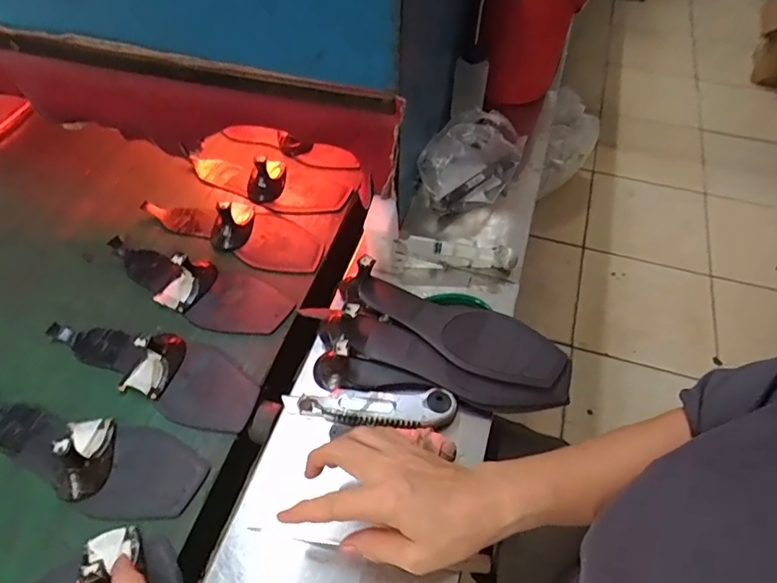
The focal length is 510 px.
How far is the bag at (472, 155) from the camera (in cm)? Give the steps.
Endpoints: (506, 117), (433, 209)
Real size: about 14.7 cm
Size in the image = sqrt((506 - 433)^2 + (209 - 117)^2) = 117 px
Depth = focal length * real size / size in the image = 510 * 14.7 / 117 = 64.1 cm
